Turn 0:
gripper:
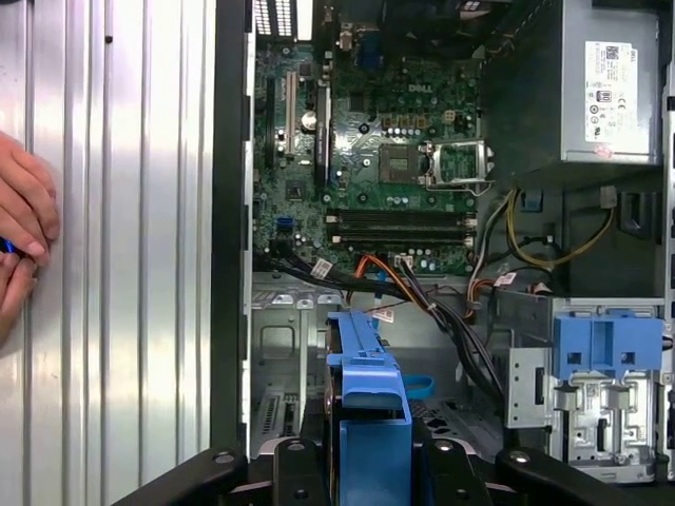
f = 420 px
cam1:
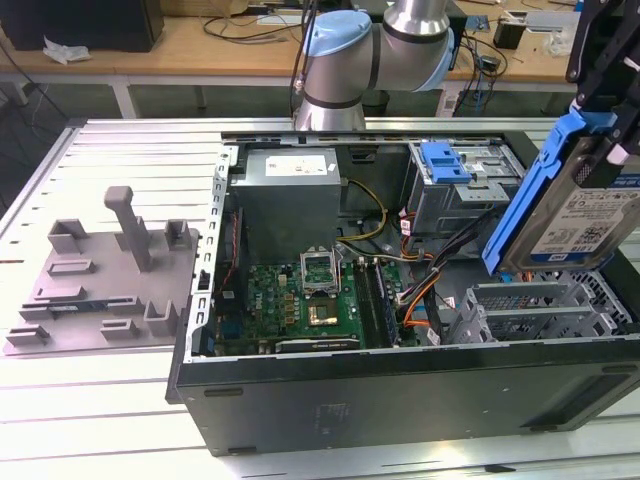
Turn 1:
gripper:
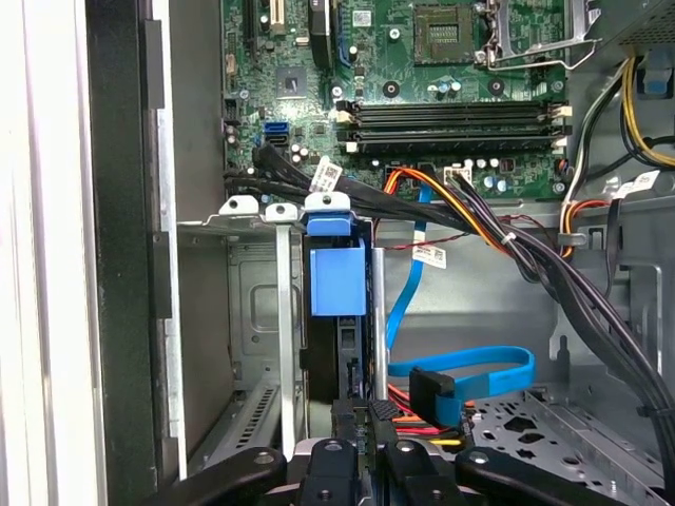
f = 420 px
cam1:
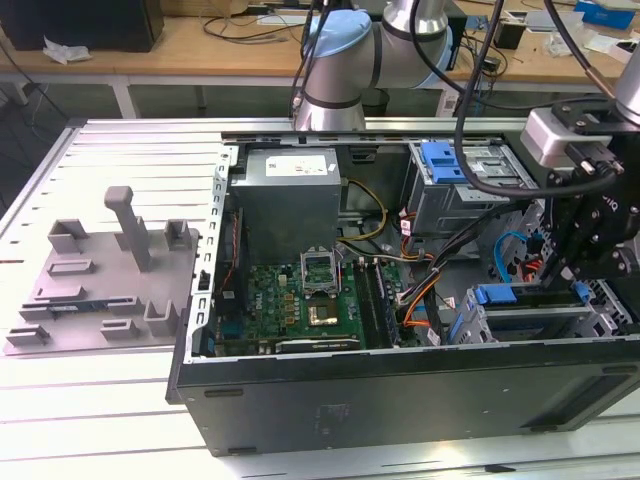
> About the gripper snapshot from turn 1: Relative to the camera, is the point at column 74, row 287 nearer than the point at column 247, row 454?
No
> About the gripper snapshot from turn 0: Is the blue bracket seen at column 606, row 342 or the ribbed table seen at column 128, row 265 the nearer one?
The blue bracket
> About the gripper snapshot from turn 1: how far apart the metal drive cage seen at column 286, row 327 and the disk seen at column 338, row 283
27 mm
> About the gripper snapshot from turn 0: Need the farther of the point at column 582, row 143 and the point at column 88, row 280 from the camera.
The point at column 88, row 280
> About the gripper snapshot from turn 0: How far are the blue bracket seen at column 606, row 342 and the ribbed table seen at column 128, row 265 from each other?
455 mm
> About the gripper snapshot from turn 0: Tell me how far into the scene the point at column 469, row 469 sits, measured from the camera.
100 mm
